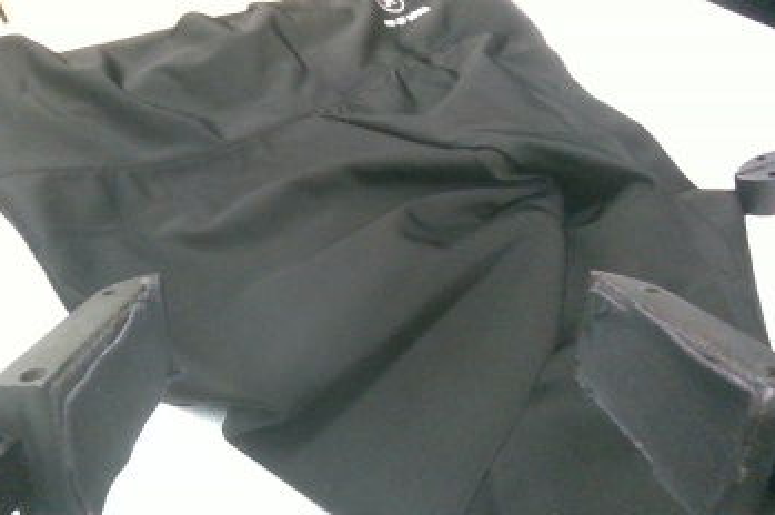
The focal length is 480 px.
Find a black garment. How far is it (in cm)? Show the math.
Location: (365, 174)
Edge pixels: (45, 266), (749, 266)
Apparent size = 749 - 45 = 704 px
Physical size: about 30.4 cm
Depth = focal length * physical size / apparent size = 480 * 30.4 / 704 = 20.7 cm
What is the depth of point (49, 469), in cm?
6.2
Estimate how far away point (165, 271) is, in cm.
19.3
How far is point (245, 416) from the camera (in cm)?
14.5
